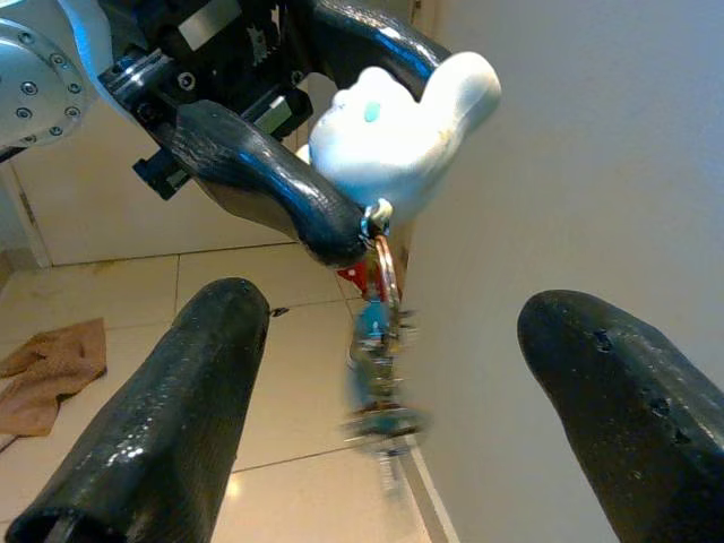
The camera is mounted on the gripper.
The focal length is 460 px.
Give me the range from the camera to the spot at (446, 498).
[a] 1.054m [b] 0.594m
a
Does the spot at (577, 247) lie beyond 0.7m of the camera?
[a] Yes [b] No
b
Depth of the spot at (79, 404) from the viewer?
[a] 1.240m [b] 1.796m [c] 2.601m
a
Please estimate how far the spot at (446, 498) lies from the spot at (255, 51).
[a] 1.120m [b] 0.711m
a
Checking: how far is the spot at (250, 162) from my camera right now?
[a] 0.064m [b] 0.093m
b
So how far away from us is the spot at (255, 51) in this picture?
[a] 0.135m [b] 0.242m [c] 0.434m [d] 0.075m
a
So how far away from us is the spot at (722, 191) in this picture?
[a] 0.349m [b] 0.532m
a
